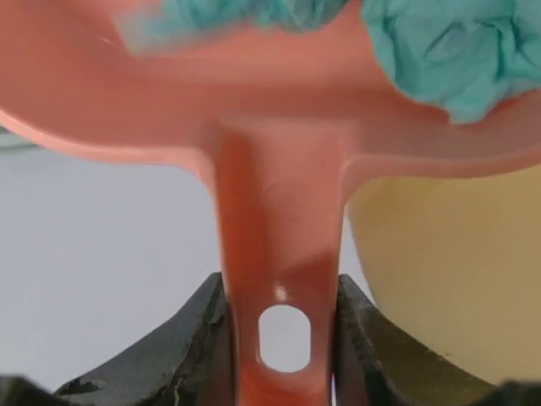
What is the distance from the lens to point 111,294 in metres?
0.589

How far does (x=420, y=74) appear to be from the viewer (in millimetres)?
104

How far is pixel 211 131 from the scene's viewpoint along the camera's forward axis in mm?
107

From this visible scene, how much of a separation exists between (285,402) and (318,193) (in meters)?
0.052

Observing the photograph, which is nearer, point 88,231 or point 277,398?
point 277,398

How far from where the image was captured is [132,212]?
0.644m

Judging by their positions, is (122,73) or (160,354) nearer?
(160,354)

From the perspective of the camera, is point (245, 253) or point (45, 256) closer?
point (245, 253)

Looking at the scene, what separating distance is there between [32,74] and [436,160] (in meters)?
0.087

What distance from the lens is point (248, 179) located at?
0.109 meters

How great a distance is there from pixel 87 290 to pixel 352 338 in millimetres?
548

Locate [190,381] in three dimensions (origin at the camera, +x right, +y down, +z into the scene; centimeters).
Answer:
(-1.1, 2.5, 7.3)

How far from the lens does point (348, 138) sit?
10.4cm

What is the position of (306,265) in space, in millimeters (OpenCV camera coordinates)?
(8, 14, 114)

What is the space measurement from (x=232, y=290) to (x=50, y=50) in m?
0.068

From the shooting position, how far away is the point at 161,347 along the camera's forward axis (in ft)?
0.289

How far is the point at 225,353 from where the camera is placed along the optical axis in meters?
0.104

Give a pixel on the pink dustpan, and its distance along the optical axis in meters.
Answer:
(138, 67), 0.125 meters
